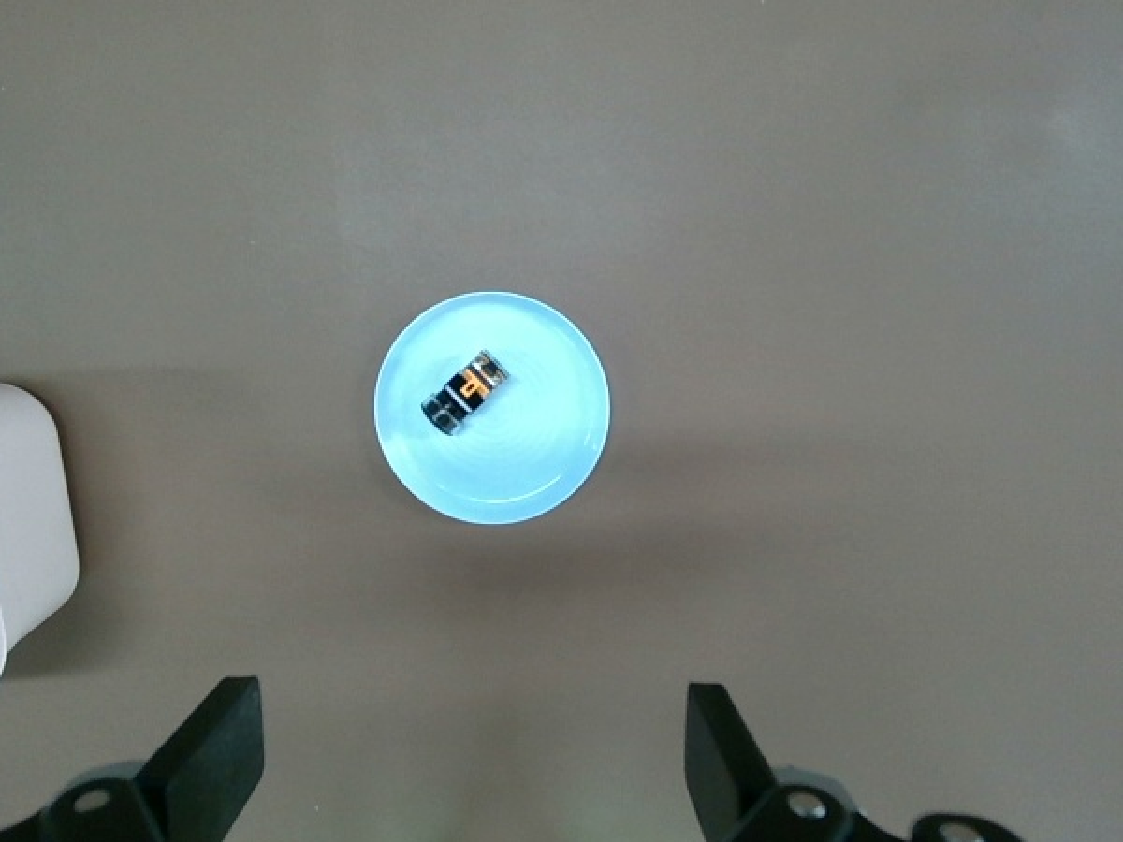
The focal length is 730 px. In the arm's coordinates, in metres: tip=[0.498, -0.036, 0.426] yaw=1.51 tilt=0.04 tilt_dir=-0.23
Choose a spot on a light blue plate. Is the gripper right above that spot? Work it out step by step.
Light blue plate: at (526, 451)
Where the gripper would land: (513, 430)
Gap right in the picture: about 0.010 m
Gap up in the picture: about -0.018 m
Picture right, in the arm's axes = (cos(yaw), sin(yaw)) = (cos(1.51), sin(1.51)) = (0.061, 0.998)
Picture up, in the arm's axes = (-sin(yaw), cos(yaw)) = (-0.998, 0.061)
Move = gap right * picture right + gap up * picture up = 0.010 * (0.061, 0.998) + (-0.018) * (-0.998, 0.061) = (0.019, 0.009) m
Goal = tip + move = (0.498, -0.036) + (0.019, 0.009) = (0.517, -0.027) m
Distance to move = sqrt(0.019^2 + 0.009^2) = 0.021 m
Lined up (within 0.02 m)? 0.021 >= 0.02, so no
